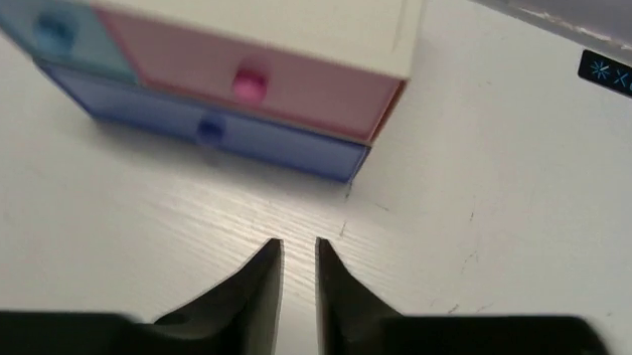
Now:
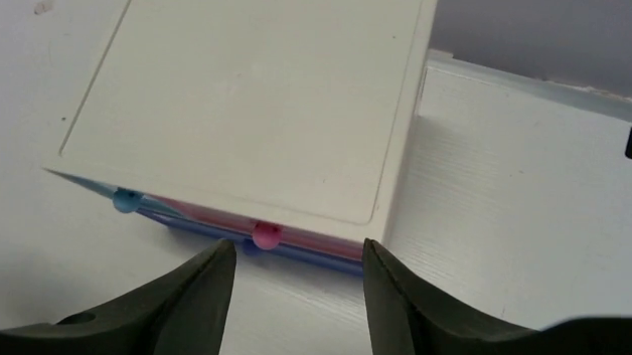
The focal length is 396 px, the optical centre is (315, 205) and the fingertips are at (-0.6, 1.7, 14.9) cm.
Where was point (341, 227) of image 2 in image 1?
[360, 53]
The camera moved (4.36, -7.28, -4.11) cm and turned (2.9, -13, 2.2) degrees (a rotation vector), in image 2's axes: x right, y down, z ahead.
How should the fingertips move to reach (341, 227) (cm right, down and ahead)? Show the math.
Match in image 1: (360, 53)
Lens distortion: small
Without the rotation = (360, 53) rotated by (-2.9, 13, -2.2) degrees = (447, 65)
Parallax in y = 65 − 227 = -162 px
Pixels from centre = 65 − 205 = -140 px
Depth = (focal length × move down − pixels from centre × move ahead) / parallax = (396 × (-7.28) − (-140) × (-4.11)) / (-162) = (-2882.88 − 575.4) / (-162) = -3458.28 / (-162) = 21.3 cm
Right of the camera = (x − centre x) × depth / focal length = (341 − 315) × 21.3 / 396 = 1.4 cm
Down from the camera = (y − centre y) × depth / focal length = (227 − 205) × 21.3 / 396 = 1.2 cm
From the fingertips = (right, down, depth) − fingertips = (1.4, 1.2, 21.3) − (-0.6, 1.7, 14.9) = (2.0, -0.5, 6.4) cm
Between the fingers? no
